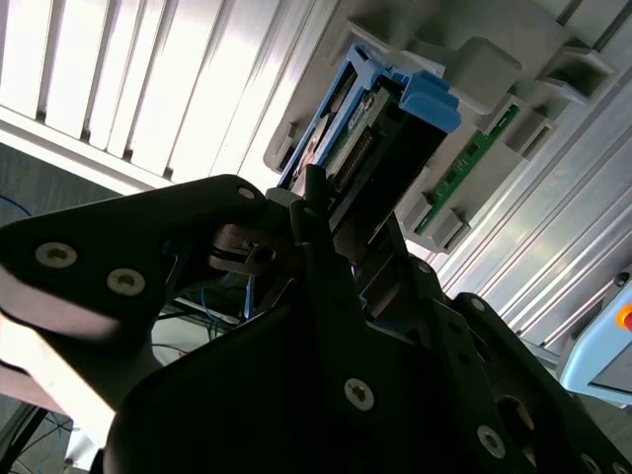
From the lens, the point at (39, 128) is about 35 cm away.
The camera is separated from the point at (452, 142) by 34 cm.
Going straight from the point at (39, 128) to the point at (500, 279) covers 48 cm.
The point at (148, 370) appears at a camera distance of 7 cm.
